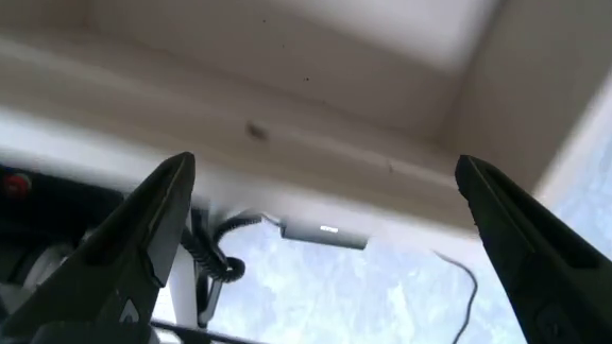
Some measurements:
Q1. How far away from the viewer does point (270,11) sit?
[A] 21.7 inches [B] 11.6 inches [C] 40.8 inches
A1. B

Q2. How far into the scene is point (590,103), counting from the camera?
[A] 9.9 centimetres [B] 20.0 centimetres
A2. B

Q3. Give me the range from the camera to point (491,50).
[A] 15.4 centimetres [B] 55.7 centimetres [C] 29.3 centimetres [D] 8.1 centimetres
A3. C

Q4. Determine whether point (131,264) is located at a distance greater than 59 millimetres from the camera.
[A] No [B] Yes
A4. B

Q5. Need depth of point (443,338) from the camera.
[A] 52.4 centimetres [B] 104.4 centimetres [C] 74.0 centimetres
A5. B

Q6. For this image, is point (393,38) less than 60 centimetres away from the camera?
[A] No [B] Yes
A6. B

